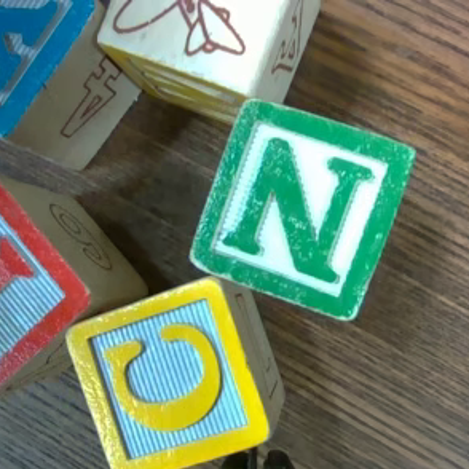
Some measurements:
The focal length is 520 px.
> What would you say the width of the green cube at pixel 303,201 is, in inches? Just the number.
1.1
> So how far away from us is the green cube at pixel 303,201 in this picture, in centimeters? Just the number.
8.4
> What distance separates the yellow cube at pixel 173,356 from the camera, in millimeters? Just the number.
87
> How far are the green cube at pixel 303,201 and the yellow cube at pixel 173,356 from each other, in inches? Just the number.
1.3
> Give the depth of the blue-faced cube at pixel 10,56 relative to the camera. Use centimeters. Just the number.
8.9
